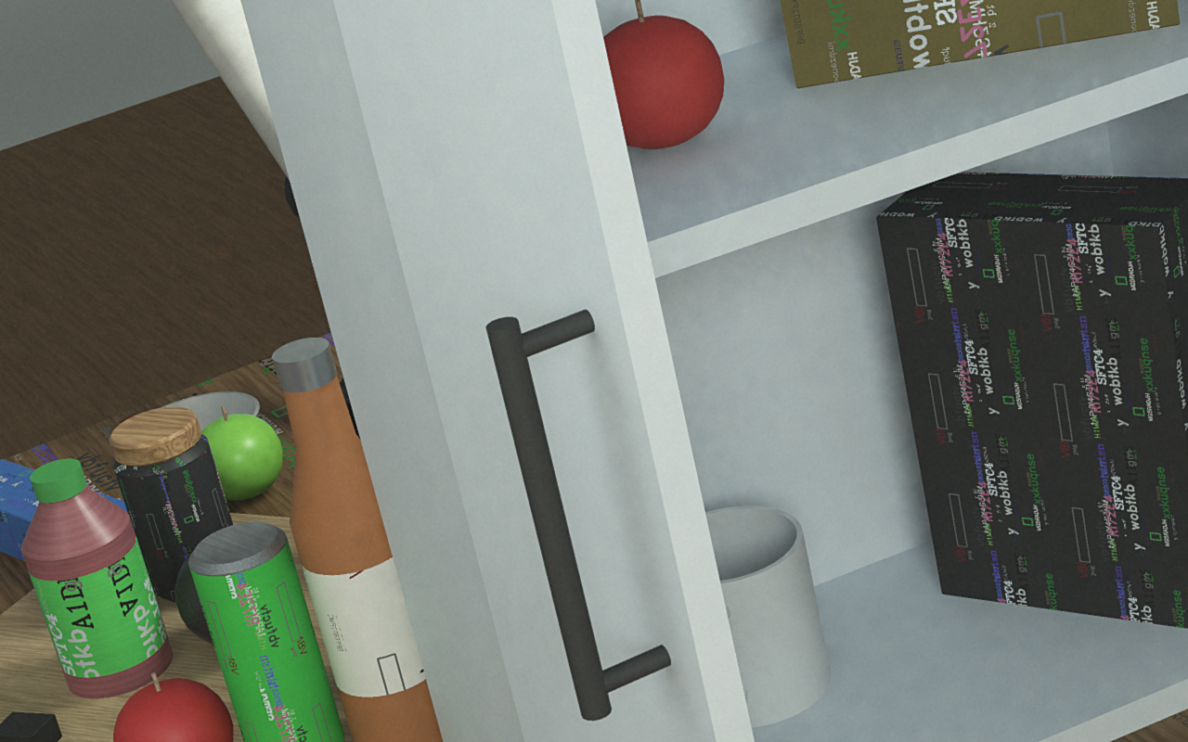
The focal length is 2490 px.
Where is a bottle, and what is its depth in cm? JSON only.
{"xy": [93, 586], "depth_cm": 144.1}
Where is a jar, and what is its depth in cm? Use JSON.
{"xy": [168, 489], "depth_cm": 152.3}
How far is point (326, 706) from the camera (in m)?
1.339
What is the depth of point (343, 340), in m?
1.209
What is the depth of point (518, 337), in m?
0.810
